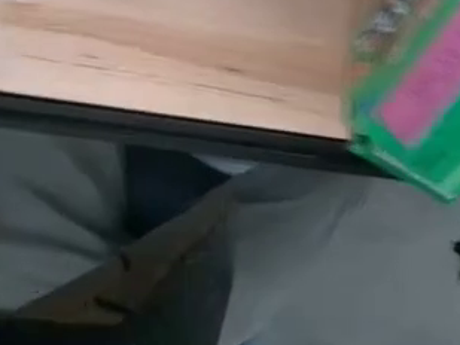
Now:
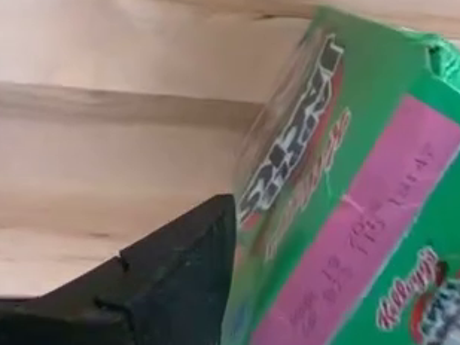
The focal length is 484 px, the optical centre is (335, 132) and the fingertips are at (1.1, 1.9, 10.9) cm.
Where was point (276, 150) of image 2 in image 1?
out of view
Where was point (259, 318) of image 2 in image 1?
[382, 98]
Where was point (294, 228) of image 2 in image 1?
[418, 33]
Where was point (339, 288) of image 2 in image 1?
[452, 72]
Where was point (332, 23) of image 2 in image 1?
out of view
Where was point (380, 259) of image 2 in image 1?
out of view
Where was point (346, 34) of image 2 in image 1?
out of view
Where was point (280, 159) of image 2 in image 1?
out of view
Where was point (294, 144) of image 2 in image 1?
out of view
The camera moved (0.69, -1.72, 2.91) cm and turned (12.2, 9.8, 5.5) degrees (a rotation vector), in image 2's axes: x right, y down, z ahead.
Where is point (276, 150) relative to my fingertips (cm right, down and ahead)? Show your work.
In image 1: out of view, so can't triangulate
Depth ≈ 13.5 cm
Right of the camera = (x − centre x) × depth ÷ focal length = (276 − 335) × 13.5 ÷ 484 = -1.6 cm
Down from the camera = (y − centre y) × depth ÷ focal length = (150 − 132) × 13.5 ÷ 484 = 0.5 cm
Offset = (right, down, depth) − fingertips = (-1.6, 0.5, 13.5) − (1.1, 1.9, 10.9) = (-2.7, -1.4, 2.6) cm
Between the fingers? no
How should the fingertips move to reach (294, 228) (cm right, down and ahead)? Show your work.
In image 1: (418, 33)
Lens distortion: small
With the camera's turn undone = (418, 33) rotated by (-12.2, -9.8, -5.5) degrees = (329, 135)
Disparity in y = 135 − 228 = -93 px
Pixels from centre = 135 − 132 = 3 px
Depth = (focal length × move down − pixels from centre × move ahead) ÷ disparity = (484 × (-1.72) − 3 × 2.91) ÷ (-93) = (-832.48 − 8.73) ÷ (-93) = -841.21 ÷ (-93) = 9.0 cm
Right of the camera = (x − centre x) × depth ÷ focal length = (294 − 335) × 9.0 ÷ 484 = -0.8 cm
Down from the camera = (y − centre y) × depth ÷ focal length = (228 − 132) × 9.0 ÷ 484 = 1.8 cm
Offset = (right, down, depth) − fingertips = (-0.8, 1.8, 9.0) − (1.1, 1.9, 10.9) = (-1.9, -0.1, -1.9) cm
Between the fingers? yes
